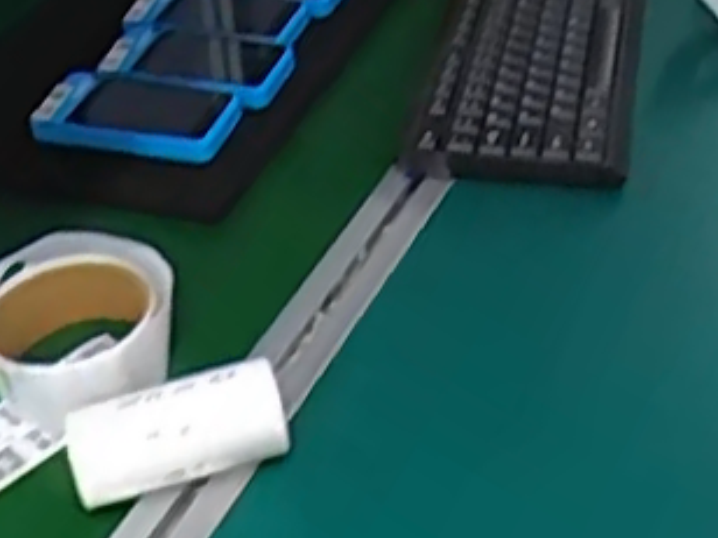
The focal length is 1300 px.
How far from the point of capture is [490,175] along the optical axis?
0.766m

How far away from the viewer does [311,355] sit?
0.659 meters

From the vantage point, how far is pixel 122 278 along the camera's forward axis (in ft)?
2.209

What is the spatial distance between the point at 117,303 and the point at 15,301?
5.2cm

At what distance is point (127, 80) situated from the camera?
85.0 cm

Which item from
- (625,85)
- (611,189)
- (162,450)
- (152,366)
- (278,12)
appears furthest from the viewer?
(278,12)

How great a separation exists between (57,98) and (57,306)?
202 mm

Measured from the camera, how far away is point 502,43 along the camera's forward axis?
2.879ft

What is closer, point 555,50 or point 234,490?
point 234,490

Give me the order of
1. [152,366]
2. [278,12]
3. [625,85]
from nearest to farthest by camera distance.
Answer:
[152,366] < [625,85] < [278,12]

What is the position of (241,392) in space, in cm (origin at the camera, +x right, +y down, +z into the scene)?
(-5.2, 5.5, 58.9)

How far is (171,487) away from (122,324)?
134mm

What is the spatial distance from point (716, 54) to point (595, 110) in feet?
0.413

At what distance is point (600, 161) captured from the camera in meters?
0.750

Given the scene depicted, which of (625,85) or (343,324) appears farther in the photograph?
(625,85)

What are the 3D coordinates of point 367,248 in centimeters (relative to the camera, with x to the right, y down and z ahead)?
(0.5, -1.2, 75.2)

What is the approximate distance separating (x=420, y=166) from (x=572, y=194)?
93 millimetres

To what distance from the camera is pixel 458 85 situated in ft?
2.693

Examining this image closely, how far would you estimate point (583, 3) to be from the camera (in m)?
0.909

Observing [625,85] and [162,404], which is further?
[625,85]

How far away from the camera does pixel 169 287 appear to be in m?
0.669

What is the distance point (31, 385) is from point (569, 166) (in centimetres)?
32.4

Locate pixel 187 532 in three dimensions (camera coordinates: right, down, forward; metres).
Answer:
(-0.076, 0.117, 0.589)
